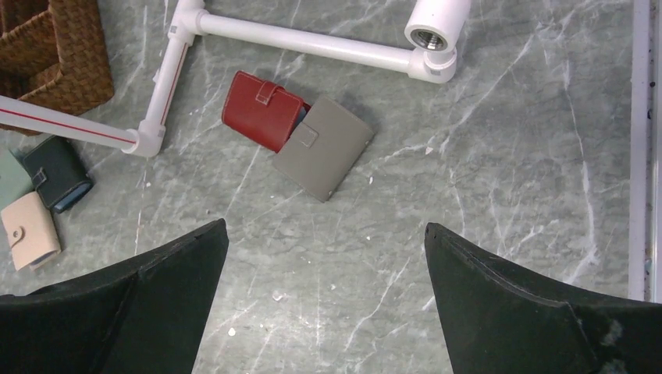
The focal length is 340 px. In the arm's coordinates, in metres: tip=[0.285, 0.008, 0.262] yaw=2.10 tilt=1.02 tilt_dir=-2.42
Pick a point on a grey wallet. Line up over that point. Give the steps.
Grey wallet: at (318, 155)
Where the gripper would land: (397, 227)
Gap right in the image ~ -0.084 m
Gap up in the image ~ 0.082 m
Image right, in the arm's axes = (cos(yaw), sin(yaw)) = (cos(2.10), sin(2.10)) = (-0.505, 0.863)
Image up, in the arm's axes = (-sin(yaw), cos(yaw)) = (-0.863, -0.505)
Move = gap right * image right + gap up * image up = -0.084 * (-0.505, 0.863) + 0.082 * (-0.863, -0.505) = (-0.028, -0.114) m
Goal = tip + move = (0.285, 0.008) + (-0.028, -0.114) = (0.257, -0.106) m
Distance to move = sqrt((-0.028)**2 + (-0.114)**2) = 0.117 m
Lined up before moving (within 0.02 m)? 0.117 >= 0.02, so no
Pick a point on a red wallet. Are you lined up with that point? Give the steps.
Red wallet: at (263, 109)
Where the gripper would land: (397, 227)
Gap right in the image ~ -0.157 m
Gap up in the image ~ 0.144 m
Image right, in the arm's axes = (cos(yaw), sin(yaw)) = (cos(2.10), sin(2.10)) = (-0.505, 0.863)
Image up, in the arm's axes = (-sin(yaw), cos(yaw)) = (-0.863, -0.505)
Move = gap right * image right + gap up * image up = -0.157 * (-0.505, 0.863) + 0.144 * (-0.863, -0.505) = (-0.045, -0.208) m
Goal = tip + move = (0.285, 0.008) + (-0.045, -0.208) = (0.240, -0.200) m
Distance to move = sqrt((-0.045)**2 + (-0.208)**2) = 0.213 m
Lined up (within 0.02 m)? 0.213 >= 0.02, so no
